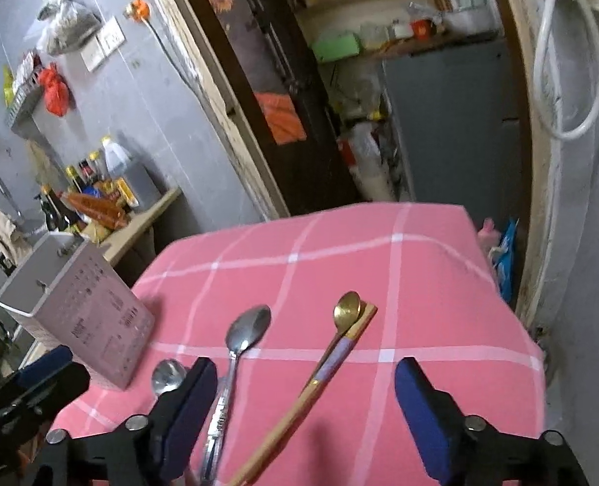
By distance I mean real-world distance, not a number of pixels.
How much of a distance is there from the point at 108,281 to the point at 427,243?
12.45 inches

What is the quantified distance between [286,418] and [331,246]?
160mm

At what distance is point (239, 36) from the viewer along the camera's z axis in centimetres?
118.4

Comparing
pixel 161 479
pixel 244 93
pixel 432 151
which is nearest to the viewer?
pixel 161 479

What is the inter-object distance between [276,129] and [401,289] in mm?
1424

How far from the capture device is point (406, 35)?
1301 mm

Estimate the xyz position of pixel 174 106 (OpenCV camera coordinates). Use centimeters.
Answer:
(-30.8, -34.9, 65.6)

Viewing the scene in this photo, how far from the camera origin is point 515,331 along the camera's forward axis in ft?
0.48

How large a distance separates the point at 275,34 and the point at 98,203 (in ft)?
3.46

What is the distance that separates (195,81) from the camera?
0.61m

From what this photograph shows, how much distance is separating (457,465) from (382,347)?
121 millimetres

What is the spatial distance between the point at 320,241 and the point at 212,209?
0.61 metres

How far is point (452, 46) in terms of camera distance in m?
0.69

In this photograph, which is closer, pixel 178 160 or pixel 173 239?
pixel 178 160

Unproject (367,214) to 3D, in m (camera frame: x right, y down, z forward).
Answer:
(0.070, -0.030, 0.308)

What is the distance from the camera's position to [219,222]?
2.815ft

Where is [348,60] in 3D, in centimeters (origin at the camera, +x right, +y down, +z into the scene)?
(28.9, -111.4, 157.3)

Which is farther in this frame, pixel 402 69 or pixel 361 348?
pixel 402 69

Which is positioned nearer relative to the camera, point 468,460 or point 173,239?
point 468,460

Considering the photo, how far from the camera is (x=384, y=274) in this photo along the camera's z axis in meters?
0.22

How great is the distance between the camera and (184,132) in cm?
69.8

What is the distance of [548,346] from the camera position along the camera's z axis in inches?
27.00

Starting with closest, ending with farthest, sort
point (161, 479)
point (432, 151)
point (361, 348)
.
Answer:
point (161, 479) → point (361, 348) → point (432, 151)
